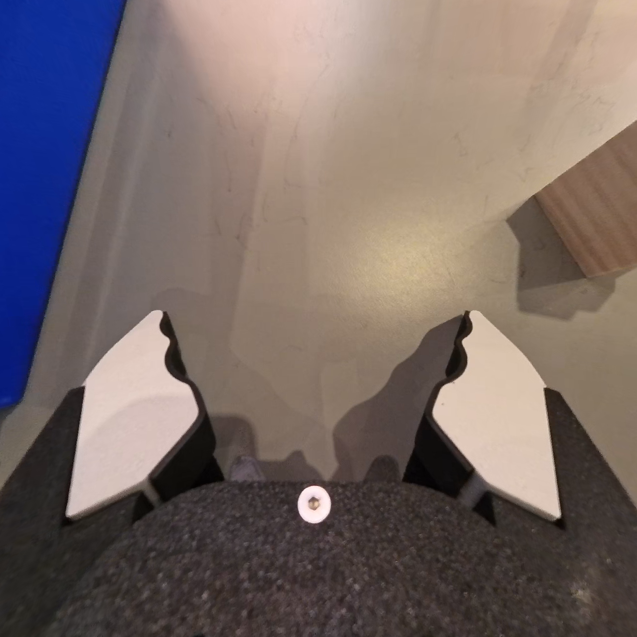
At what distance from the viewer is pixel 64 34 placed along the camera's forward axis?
0.393ft

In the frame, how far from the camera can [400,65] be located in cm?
15.0

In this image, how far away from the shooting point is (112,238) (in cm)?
13.8

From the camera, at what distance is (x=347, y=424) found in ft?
0.419

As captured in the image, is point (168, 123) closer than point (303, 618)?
No

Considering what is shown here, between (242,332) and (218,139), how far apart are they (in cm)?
10.6

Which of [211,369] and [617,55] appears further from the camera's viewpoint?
[617,55]

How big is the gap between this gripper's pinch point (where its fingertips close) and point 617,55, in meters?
0.219

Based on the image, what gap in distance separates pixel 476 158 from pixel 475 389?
13.1 centimetres

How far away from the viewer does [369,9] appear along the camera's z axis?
0.506 ft

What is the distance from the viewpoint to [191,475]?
2.66 inches

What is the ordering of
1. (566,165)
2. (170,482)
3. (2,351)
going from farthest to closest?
(566,165) > (2,351) > (170,482)

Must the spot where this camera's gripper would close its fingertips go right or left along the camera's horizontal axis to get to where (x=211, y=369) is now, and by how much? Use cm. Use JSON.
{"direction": "left", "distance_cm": 5.1}

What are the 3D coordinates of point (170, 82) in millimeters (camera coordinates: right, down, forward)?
(-82, -131, 148)

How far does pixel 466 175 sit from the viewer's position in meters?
0.143

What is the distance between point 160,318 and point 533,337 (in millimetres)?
172

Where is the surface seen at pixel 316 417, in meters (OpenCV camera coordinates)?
(-0.001, 0.047, 0.128)

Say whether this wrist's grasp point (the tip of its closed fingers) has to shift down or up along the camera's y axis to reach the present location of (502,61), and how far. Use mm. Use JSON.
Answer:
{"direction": "up", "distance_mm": 135}

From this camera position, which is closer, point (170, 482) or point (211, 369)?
point (170, 482)

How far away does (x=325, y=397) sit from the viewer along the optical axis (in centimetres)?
12.9

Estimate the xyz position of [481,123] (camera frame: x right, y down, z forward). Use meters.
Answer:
(0.089, -0.106, 0.146)

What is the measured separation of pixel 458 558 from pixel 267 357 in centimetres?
10.2

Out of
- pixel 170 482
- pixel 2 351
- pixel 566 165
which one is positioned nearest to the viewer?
pixel 170 482

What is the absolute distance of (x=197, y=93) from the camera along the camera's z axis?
148 mm

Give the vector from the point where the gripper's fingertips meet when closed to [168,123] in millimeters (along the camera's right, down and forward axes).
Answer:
(-80, -97, 2)

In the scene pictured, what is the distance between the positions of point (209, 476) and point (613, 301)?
21.6 centimetres

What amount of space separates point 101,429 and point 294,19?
0.726 ft
